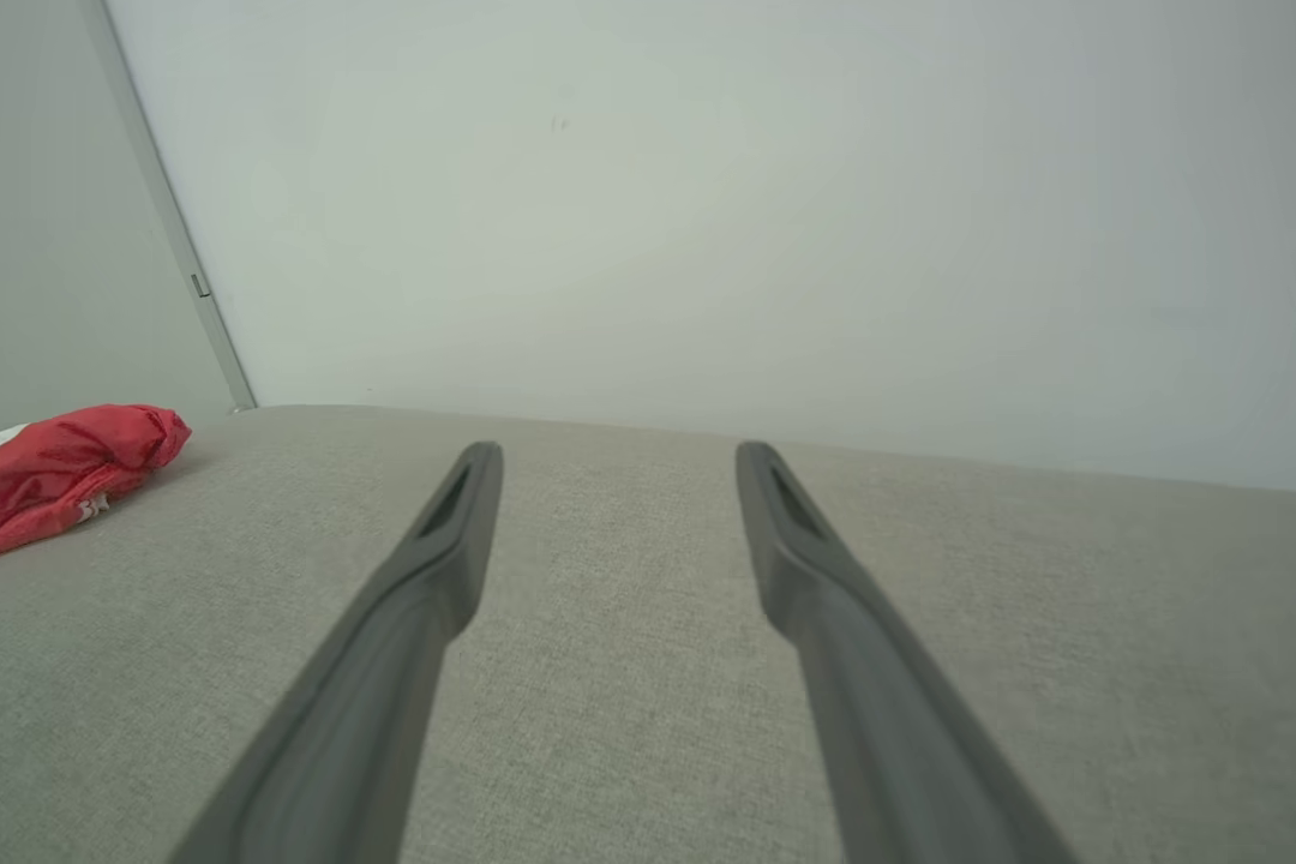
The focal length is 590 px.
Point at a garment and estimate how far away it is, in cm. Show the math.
Position in the image: (39, 480)
Endpoints: (12, 437), (62, 532)
Span in pixels = √((62 − 12)² + (532 − 437)²) = 107 px
Actual span ≈ 7.9 cm
Distance = focal length × actual span ÷ span in pixels = 590 × 7.9 ÷ 107 = 43.6 cm
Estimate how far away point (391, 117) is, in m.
0.66
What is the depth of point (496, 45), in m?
0.58
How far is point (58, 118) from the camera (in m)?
0.71
